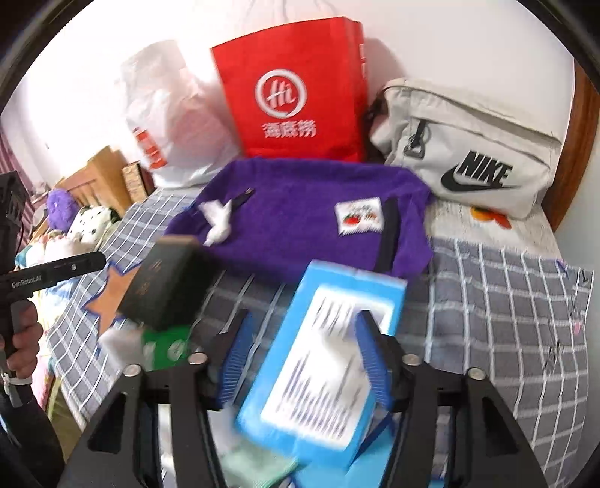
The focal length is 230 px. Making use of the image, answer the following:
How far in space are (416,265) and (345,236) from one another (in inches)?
4.24

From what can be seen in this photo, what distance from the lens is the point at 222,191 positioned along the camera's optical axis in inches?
15.21

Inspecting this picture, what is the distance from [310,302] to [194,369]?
0.124 meters

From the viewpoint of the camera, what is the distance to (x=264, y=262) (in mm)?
247

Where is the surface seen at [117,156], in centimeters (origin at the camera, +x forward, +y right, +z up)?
(65.8, -77.8, 41.0)

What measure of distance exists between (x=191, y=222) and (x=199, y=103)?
259mm

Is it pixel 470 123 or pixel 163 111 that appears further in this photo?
pixel 163 111

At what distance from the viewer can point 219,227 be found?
317 mm

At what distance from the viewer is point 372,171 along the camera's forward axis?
1.093ft

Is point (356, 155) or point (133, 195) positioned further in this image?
point (133, 195)

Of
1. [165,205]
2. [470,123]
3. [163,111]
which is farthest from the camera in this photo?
[165,205]

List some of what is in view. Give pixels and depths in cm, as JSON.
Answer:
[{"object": "blue tissue pack", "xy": [330, 360], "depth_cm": 15.1}]

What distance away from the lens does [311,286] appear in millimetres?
192

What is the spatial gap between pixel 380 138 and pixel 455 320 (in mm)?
290

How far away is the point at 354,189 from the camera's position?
348 mm

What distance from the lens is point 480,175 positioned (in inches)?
9.95

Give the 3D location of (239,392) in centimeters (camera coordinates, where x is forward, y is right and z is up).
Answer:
(19.3, -6.4, -13.6)

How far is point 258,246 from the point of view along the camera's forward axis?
0.304m
